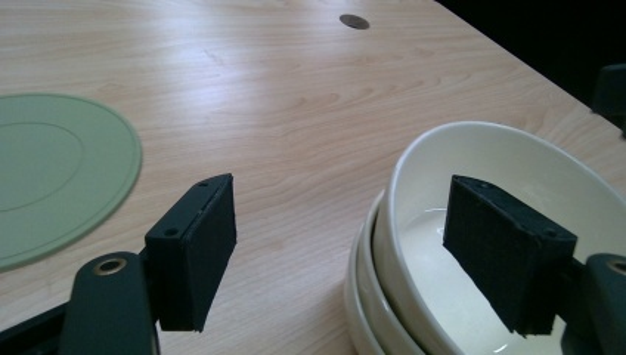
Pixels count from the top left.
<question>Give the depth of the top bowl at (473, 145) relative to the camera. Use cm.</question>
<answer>16.0 centimeters</answer>
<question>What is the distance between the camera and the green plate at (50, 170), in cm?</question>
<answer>22.2 centimeters</answer>
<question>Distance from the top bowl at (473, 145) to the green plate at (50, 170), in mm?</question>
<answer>271 millimeters</answer>
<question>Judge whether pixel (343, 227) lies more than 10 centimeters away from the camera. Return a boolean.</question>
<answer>true</answer>
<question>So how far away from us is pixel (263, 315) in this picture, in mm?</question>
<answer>195 millimeters</answer>
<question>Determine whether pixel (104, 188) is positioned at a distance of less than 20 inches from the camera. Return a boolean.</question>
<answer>true</answer>
